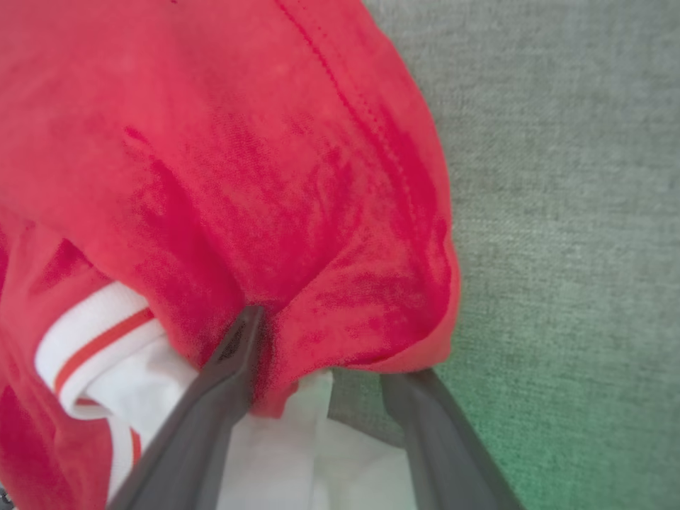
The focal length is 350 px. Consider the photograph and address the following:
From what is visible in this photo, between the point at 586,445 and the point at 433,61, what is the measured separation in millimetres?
104

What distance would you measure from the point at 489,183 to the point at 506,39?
0.115 ft

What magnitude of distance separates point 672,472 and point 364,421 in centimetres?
7.4

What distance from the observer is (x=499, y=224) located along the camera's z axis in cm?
9.0

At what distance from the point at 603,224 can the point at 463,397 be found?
53mm

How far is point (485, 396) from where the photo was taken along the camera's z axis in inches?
3.55

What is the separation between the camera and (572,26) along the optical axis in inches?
3.45

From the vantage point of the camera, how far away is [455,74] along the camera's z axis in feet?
0.30

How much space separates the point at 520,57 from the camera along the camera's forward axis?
0.09m

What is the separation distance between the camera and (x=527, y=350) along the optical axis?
8.8cm

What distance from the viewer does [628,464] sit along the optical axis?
0.08m

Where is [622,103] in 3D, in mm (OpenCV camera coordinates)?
(64, -34, 85)

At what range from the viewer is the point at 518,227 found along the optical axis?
0.09 metres

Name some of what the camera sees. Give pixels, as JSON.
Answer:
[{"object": "red hem", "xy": [419, 234]}]

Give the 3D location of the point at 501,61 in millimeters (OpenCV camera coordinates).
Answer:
(39, -47, 91)
